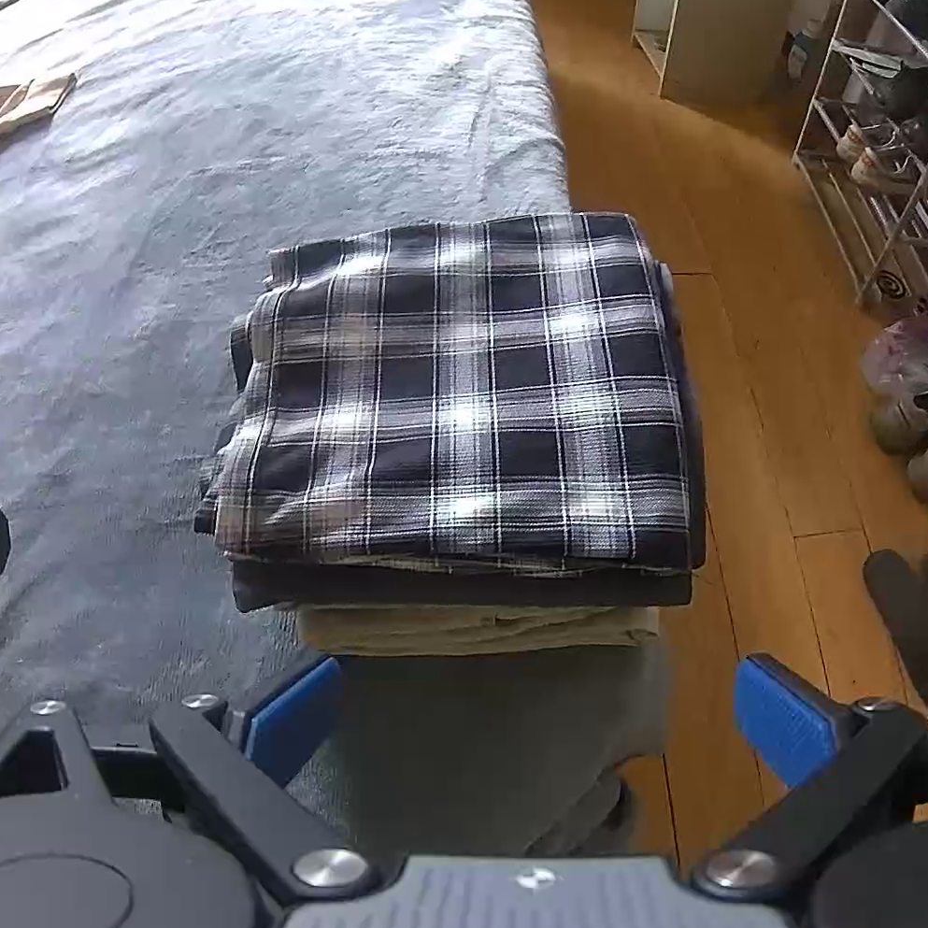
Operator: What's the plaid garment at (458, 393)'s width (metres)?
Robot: around 0.238 m
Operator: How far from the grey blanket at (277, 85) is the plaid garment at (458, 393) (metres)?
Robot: around 0.571 m
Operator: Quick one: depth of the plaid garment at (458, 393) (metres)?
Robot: around 0.367 m
